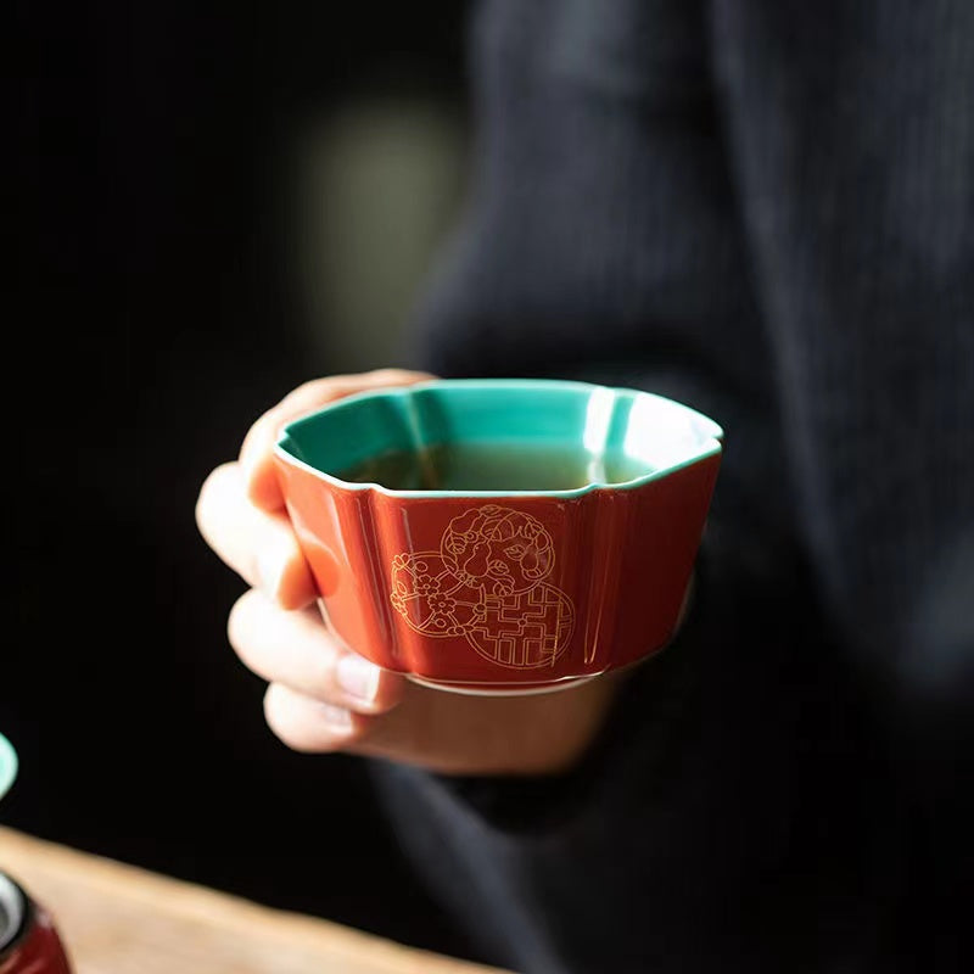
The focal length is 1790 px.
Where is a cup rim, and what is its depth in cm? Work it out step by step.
Pixel: (577, 492)
Edges: (274, 444), (723, 434)
Span in pixels = sqrt((723 - 274)^2 + (444 - 434)^2) = 449 px
Real span ≈ 8.3 cm
Distance = focal length * real span / span in pixels = 1790 * 8.3 / 449 = 33.1 cm
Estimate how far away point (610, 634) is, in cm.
32.5
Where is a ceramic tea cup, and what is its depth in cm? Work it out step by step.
Pixel: (502, 526)
Edges: (294, 526), (703, 526)
Span in pixels = 703 - 294 = 409 px
Real span ≈ 7.4 cm
Distance = focal length * real span / span in pixels = 1790 * 7.4 / 409 = 32.4 cm
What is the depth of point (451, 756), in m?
0.439
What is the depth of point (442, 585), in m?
0.316
